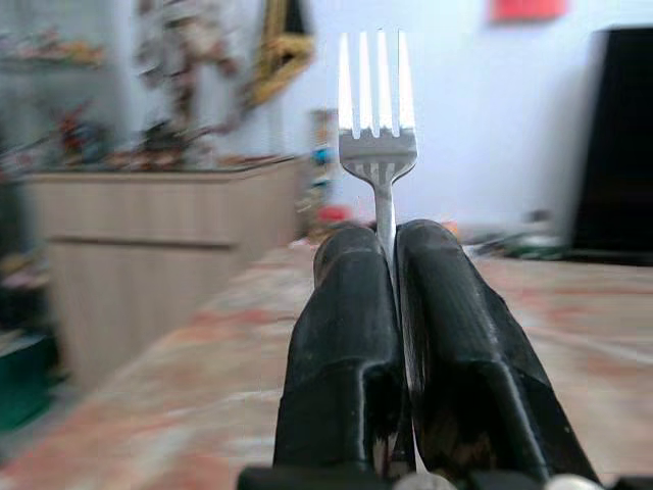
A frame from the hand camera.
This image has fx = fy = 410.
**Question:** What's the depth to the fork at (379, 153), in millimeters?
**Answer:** 114 millimeters

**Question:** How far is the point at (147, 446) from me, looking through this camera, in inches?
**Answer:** 13.3 inches

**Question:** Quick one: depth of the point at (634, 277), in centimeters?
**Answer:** 84.1 centimeters

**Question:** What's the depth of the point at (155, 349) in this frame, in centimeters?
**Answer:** 49.3 centimeters

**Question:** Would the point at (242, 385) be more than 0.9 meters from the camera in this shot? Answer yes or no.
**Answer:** no

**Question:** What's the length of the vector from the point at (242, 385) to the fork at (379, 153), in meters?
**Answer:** 0.368 meters

